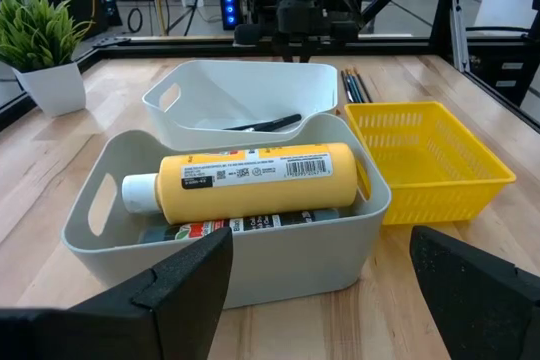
### Trimming a strip off just one side edge, which side, right or left, would you crop to cut out the white cap near (x=138, y=184) but keep the yellow bottle near (x=269, y=180)?
1: right 2: left
2

### Which half, top or bottom, does the white cap near (x=138, y=184) occupy after the frame is given a three-quarter turn anticlockwise?
1: top 2: bottom
1

